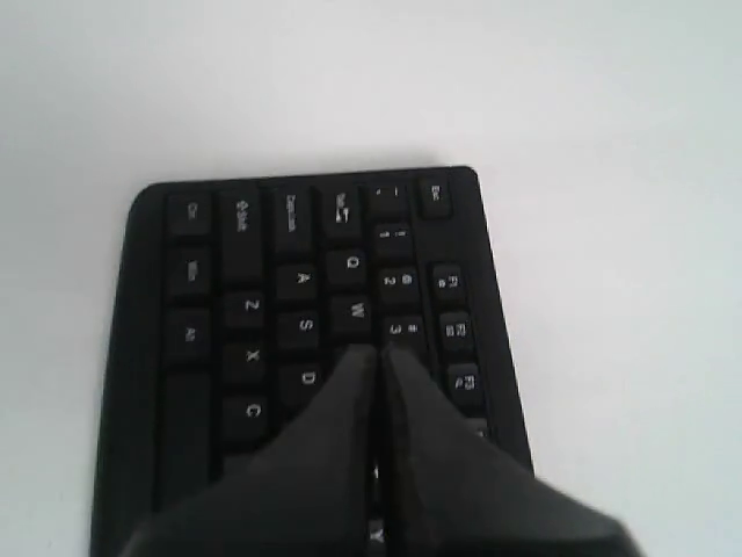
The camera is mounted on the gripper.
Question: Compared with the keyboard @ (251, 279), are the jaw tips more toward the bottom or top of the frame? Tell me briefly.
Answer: The jaw tips are closer to the bottom edge than the keyboard @ (251, 279).

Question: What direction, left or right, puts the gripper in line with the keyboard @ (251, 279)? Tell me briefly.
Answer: The keyboard @ (251, 279)? left.

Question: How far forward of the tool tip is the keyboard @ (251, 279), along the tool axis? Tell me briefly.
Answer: About 9.4 cm, forward only.

